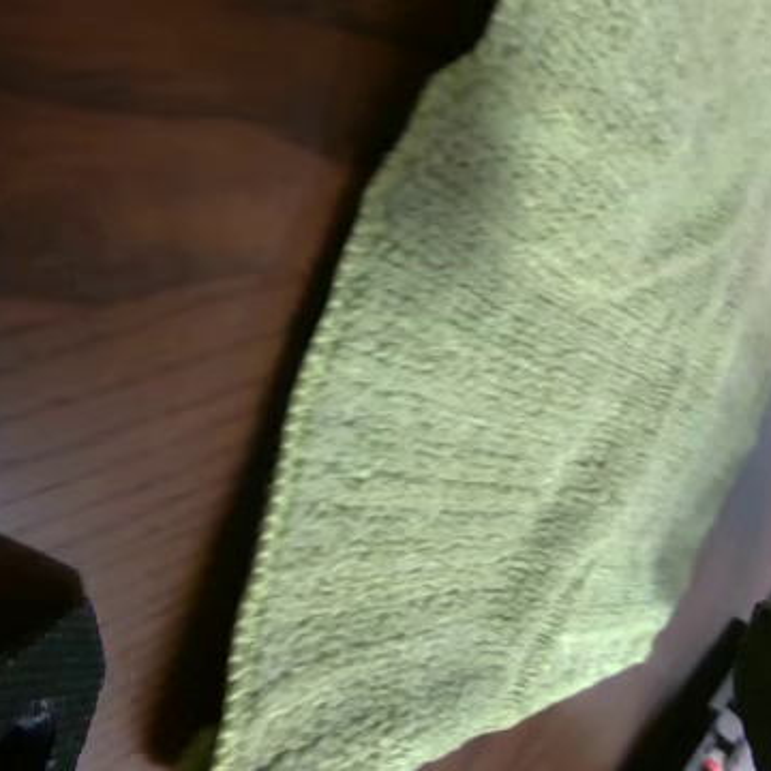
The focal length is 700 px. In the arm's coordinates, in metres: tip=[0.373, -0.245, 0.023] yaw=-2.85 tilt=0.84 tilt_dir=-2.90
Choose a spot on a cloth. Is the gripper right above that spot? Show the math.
Cloth: at (658, 159)
Going straight down, the gripper lands at: (271, 539)
Gap right in the image ≈ 0.109 m
Gap up in the image ≈ 0.047 m
Image right, in the arm's axes = (cos(yaw), sin(yaw)) = (cos(-2.85), sin(-2.85)) = (-0.958, -0.287)
Image up, in the arm's axes = (-sin(yaw), cos(yaw)) = (0.287, -0.958)
Move = gap right * image right + gap up * image up = 0.109 * (-0.958, -0.287) + 0.047 * (0.287, -0.958) = (-0.091, -0.076) m
Target = tip + move = (0.373, -0.245) + (-0.091, -0.076) = (0.282, -0.321) m
Length of the move = sqrt((-0.091)^2 + (-0.076)^2) = 0.119 m
Lined up (within 0.02 m)? 0.119 >= 0.02, so no
